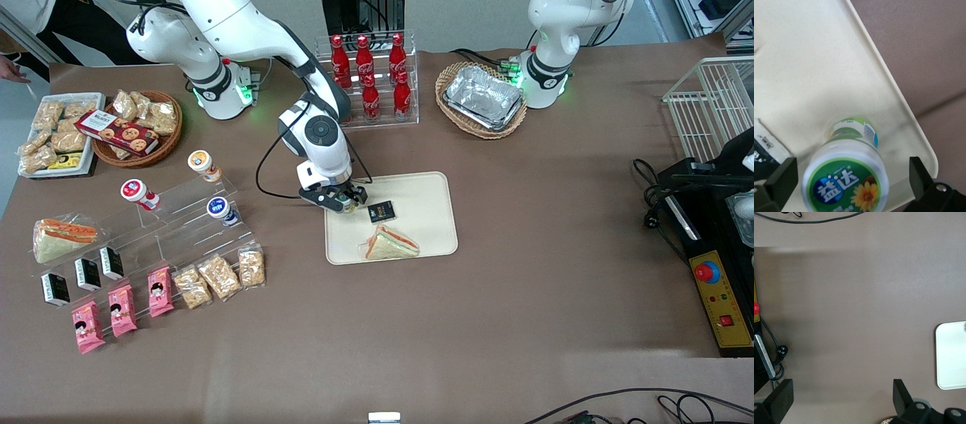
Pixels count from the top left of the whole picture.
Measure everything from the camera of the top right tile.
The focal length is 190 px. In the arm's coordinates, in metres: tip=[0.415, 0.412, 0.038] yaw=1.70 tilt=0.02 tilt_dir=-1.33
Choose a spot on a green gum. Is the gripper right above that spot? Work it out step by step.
Green gum: at (845, 187)
Where the gripper would land: (855, 159)
Offset right in the image ≈ -0.002 m
Offset up in the image ≈ 0.000 m
Image right, in the arm's axes = (cos(yaw), sin(yaw)) = (cos(1.70), sin(1.70)) = (-0.129, 0.992)
Image up, in the arm's axes = (-sin(yaw), cos(yaw)) = (-0.992, -0.129)
Move = offset right × image right + offset up × image up = -0.002 × (-0.129, 0.992) + 0.000 × (-0.992, -0.129) = (0.000, -0.002) m
New position = tip + move = (0.415, 0.412) + (0.000, -0.002) = (0.415, 0.410) m
Length of the move = √(0.000² + (-0.002)²) = 0.002 m
Lined up (within 0.02 m)? 0.002 < 0.02, so yes
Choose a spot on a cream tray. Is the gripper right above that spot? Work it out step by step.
Cream tray: at (805, 68)
Where the gripper would land: (855, 159)
Offset right in the image ≈ -0.050 m
Offset up in the image ≈ 0.073 m
Image right, in the arm's axes = (cos(yaw), sin(yaw)) = (cos(1.70), sin(1.70)) = (-0.129, 0.992)
Image up, in the arm's axes = (-sin(yaw), cos(yaw)) = (-0.992, -0.129)
Move = offset right × image right + offset up × image up = -0.050 × (-0.129, 0.992) + 0.073 × (-0.992, -0.129) = (-0.066, -0.059) m
New position = tip + move = (0.415, 0.412) + (-0.066, -0.059) = (0.349, 0.353) m
Length of the move = √((-0.066)² + (-0.059)²) = 0.089 m
Lined up (within 0.02 m)? 0.089 ≥ 0.02, so no
